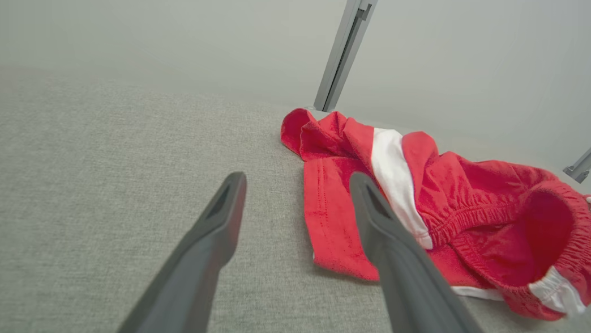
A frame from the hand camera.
[INFO] the gathered elastic waistband at (511, 215) z-depth: 212 mm
[INFO] the surface at (315, 86) distance to camera: 695 mm
[INFO] farther-by the surface at (20, 225) vs the surface at (364, 182): 72 mm
[INFO] depth order the surface at (581, 169) vs the surface at (238, 63) - farther: the surface at (581, 169)
[INFO] the surface at (220, 155) camera distance: 263 mm
